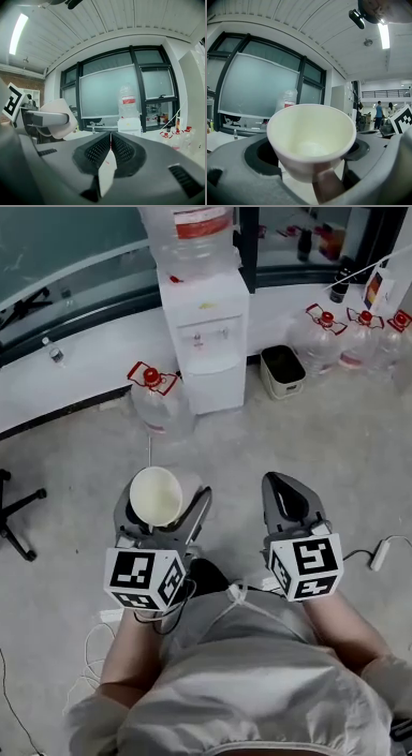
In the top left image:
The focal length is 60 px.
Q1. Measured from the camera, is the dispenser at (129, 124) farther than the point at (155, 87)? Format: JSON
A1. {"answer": false}

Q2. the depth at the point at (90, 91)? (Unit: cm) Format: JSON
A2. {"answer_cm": 162.5}

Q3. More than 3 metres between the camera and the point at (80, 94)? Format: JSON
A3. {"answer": false}

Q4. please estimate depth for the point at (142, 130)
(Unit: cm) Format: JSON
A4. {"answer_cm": 101.9}

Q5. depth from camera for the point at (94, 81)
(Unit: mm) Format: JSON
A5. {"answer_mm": 1580}

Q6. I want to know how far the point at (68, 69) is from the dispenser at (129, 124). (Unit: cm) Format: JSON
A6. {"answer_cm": 260.5}

